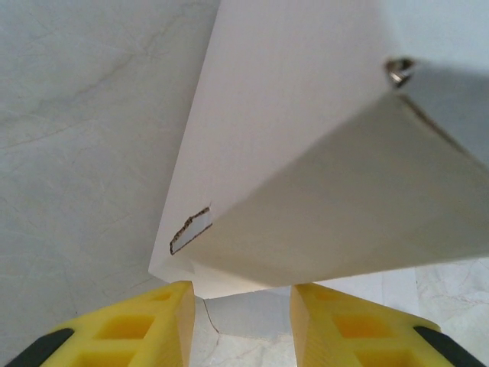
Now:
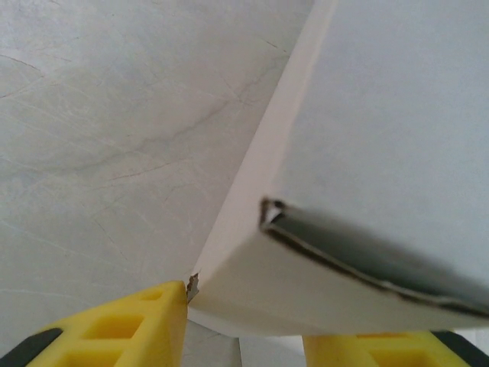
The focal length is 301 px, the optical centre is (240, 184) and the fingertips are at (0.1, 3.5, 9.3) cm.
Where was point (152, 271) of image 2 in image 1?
[66, 235]
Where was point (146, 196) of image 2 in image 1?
[50, 162]
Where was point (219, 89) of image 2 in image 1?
[122, 41]
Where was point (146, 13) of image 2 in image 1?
out of view
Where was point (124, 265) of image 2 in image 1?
[34, 233]
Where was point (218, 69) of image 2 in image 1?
[119, 19]
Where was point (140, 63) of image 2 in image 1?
[23, 11]
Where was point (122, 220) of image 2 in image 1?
[25, 188]
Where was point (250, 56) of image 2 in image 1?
[154, 3]
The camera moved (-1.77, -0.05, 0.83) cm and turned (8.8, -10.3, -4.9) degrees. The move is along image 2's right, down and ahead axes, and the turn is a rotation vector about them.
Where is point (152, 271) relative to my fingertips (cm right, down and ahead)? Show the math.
Same point in image 1: (66, 235)
Lens distortion: small
Without the rotation = (66, 235) rotated by (-8.8, 10.3, 4.9) degrees = (122, 265)
Parallax in x = 122 - 152 = -30 px
Pixels from centre = 122 - 240 = -118 px
Depth = (focal length × move right - pixels from centre × move ahead) / parallax = (301 × (-1.77) - (-118) × 0.83) / (-30) = (-532.77 - (-97.94)) / (-30) = -434.83 / (-30) = 14.5 cm
Right of the camera = (x - centre x) × depth / focal length = (152 - 240) × 14.5 / 301 = -4.2 cm
Down from the camera = (y - centre y) × depth / focal length = (271 - 184) × 14.5 / 301 = 4.2 cm
Offset = (right, down, depth) - fingertips = (-4.2, 4.2, 14.5) - (0.1, 3.5, 9.3) = (-4.3, 0.7, 5.2) cm
Between the fingers? no
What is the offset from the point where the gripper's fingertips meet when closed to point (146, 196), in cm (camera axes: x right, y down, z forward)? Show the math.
Same point in image 1: (50, 162)
Lens distortion: small
Without the rotation = (50, 162) rotated by (-8.8, 10.3, 4.9) degrees = (119, 196)
Parallax in x = 119 - 146 = -27 px
Pixels from centre = 119 - 240 = -121 px
Depth = (focal length × move right - pixels from centre × move ahead) / parallax = (301 × (-1.77) - (-121) × 0.83) / (-27) = (-532.77 - (-100.43)) / (-27) = -432.34 / (-27) = 16.0 cm
Right of the camera = (x - centre x) × depth / focal length = (146 - 240) × 16.0 / 301 = -5.0 cm
Down from the camera = (y - centre y) × depth / focal length = (196 - 184) × 16.0 / 301 = 0.6 cm
Offset = (right, down, depth) - fingertips = (-5.0, 0.6, 16.0) - (0.1, 3.5, 9.3) = (-5.1, -2.9, 6.7) cm
Between the fingers? no
